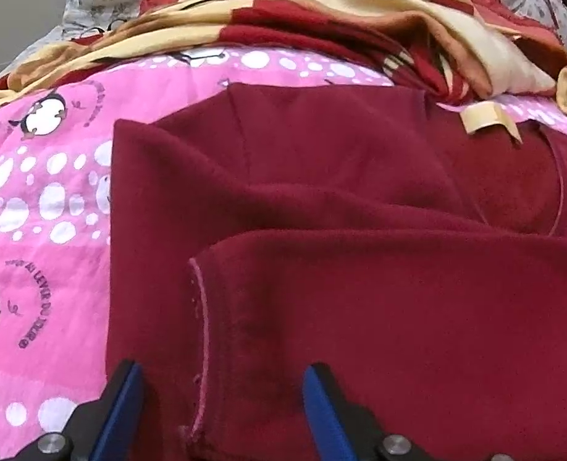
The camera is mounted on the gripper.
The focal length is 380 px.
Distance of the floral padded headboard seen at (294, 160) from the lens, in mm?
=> I can't see the floral padded headboard here.
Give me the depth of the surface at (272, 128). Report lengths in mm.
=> I'd estimate 175 millimetres.
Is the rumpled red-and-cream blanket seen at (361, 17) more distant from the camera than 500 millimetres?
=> no
